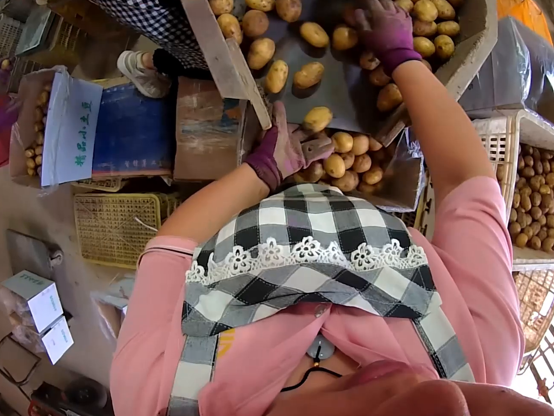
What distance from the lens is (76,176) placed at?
2.654ft

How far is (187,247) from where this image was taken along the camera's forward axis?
297 mm

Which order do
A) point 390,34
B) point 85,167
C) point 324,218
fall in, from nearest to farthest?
1. point 324,218
2. point 390,34
3. point 85,167

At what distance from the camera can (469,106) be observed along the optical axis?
0.59 metres

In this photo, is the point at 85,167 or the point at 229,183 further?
the point at 85,167

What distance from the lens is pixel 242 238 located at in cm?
24.2

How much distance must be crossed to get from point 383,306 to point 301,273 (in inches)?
2.76

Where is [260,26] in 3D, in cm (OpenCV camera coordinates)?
(-2.7, -31.2, 37.8)

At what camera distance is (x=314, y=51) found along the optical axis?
0.43 meters

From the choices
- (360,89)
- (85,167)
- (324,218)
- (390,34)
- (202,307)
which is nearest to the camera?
(202,307)

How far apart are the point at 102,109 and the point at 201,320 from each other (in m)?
1.05

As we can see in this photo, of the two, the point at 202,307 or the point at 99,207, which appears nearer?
the point at 202,307

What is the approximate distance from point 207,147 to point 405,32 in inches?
27.46

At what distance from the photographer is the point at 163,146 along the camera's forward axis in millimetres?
878

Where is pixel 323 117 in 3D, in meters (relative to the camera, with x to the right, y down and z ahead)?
(0.085, -0.162, 0.453)

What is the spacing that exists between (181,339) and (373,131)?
0.48 metres

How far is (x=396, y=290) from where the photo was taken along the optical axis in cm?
19.4

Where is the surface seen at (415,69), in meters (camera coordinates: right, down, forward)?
(0.192, -0.190, 0.291)

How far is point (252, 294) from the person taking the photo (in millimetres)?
196

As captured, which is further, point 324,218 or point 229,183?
point 229,183

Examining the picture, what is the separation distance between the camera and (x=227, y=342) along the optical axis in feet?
0.57

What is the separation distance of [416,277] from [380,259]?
3.8cm

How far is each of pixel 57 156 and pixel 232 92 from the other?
780mm
